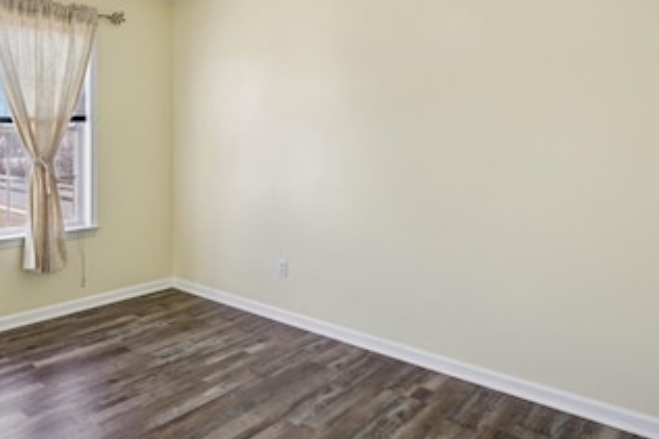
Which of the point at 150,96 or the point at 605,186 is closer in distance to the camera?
the point at 605,186

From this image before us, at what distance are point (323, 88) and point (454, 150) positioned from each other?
99 cm

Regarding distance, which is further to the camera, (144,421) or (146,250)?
(146,250)

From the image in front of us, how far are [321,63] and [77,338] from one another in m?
2.54

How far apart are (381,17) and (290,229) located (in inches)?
63.9

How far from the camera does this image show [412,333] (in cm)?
360

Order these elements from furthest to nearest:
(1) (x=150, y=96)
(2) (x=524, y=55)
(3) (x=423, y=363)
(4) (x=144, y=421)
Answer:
1. (1) (x=150, y=96)
2. (3) (x=423, y=363)
3. (2) (x=524, y=55)
4. (4) (x=144, y=421)

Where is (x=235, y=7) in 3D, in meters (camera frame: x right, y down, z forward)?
(-0.75, -1.72, 4.04)

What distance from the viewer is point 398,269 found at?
359cm

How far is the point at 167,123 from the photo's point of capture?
4.53 metres

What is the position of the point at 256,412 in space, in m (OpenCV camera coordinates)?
(-0.40, 0.95, 2.79)

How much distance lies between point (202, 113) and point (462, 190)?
2.21m

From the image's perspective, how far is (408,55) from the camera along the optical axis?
3.36 m

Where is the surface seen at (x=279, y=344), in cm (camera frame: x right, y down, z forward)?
(-37, 81, 369)

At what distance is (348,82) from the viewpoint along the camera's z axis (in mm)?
3604

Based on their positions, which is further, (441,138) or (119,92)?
(119,92)

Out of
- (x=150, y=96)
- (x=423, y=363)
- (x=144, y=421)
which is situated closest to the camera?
(x=144, y=421)

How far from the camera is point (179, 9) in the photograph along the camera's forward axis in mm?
4365

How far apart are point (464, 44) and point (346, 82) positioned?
2.56 ft

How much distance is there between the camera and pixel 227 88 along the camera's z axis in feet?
13.7

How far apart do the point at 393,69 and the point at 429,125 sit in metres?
0.42

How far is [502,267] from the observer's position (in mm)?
3256

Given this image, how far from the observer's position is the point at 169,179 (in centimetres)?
463
